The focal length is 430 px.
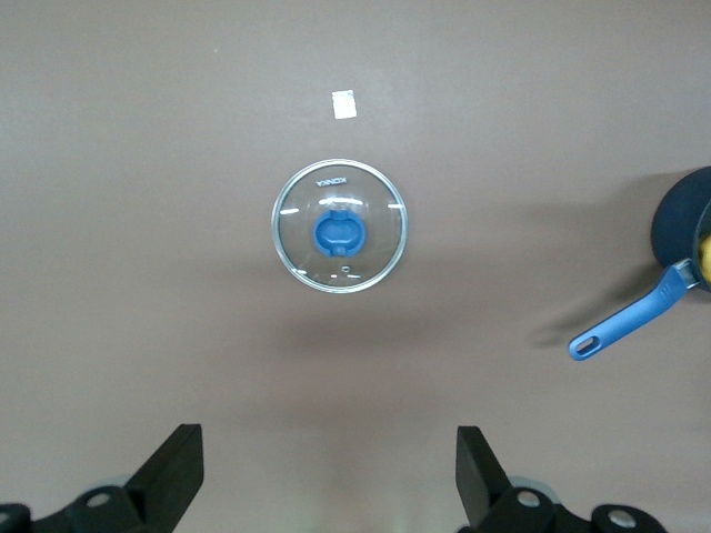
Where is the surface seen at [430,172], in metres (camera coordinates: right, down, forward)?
(0.089, -0.123, 0.536)

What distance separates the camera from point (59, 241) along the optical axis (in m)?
0.551

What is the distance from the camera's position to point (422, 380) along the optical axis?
0.602 metres

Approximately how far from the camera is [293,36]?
499 millimetres

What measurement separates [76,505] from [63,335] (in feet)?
1.922

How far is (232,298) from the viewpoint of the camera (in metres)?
0.572

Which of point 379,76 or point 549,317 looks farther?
point 549,317

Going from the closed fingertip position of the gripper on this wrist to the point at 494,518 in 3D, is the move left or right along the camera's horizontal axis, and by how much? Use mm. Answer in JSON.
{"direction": "right", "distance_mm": 42}

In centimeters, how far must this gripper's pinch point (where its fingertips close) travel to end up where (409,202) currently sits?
41.5

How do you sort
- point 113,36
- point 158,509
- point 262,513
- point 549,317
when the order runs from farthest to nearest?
point 262,513
point 549,317
point 113,36
point 158,509

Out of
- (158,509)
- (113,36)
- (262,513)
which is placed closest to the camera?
(158,509)

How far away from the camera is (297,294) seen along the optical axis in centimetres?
57.2

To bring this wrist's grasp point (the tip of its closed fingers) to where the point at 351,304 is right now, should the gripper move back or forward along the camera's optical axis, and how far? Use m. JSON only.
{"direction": "forward", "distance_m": 0.411}

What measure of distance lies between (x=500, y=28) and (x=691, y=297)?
435mm

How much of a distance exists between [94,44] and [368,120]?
331 mm

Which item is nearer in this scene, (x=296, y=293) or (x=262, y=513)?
(x=296, y=293)

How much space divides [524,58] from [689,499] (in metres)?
0.689

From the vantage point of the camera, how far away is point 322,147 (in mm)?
528

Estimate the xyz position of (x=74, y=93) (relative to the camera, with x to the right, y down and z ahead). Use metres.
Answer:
(-0.340, -0.213, 0.511)

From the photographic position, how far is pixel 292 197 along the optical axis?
1.775 feet

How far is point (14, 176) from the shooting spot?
1.746 ft

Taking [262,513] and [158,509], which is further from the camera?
[262,513]

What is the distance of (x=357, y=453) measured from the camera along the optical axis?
24.75 inches

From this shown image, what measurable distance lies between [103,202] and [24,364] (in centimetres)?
26.2

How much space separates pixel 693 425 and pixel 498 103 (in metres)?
0.545

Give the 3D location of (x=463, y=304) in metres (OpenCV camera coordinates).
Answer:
(0.140, 0.045, 0.577)

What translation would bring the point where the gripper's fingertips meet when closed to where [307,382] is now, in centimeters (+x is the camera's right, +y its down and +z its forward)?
(-6.2, 9.3, 43.7)
